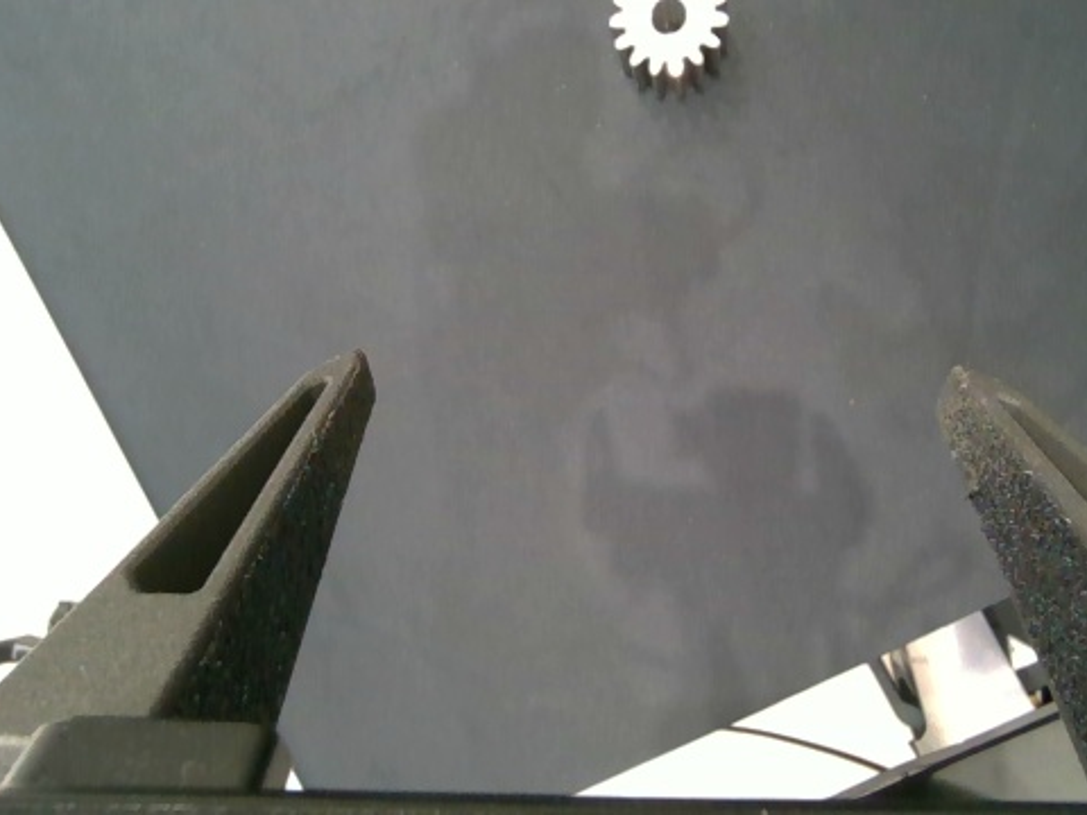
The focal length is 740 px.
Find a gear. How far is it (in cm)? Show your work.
Position in the image: (669, 32)
Edges: (617, 48), (723, 48)
Span in pixels = 723 - 617 = 106 px
Real span ~ 4.6 cm
Depth = focal length * real span / span in pixels = 740 * 4.6 / 106 = 32.1 cm
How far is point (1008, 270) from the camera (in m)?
0.33
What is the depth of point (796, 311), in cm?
34.7
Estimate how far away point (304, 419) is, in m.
0.11
